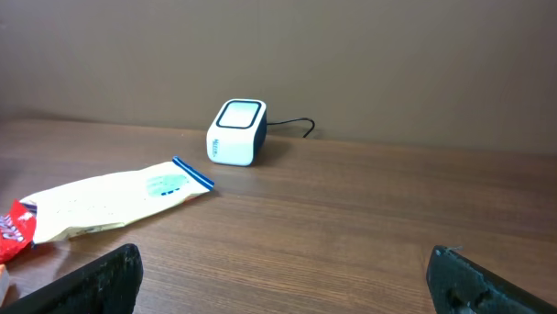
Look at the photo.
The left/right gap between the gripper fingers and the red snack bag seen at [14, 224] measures thirty-three centimetres to the left.
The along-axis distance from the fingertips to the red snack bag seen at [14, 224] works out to twenty-two centimetres.
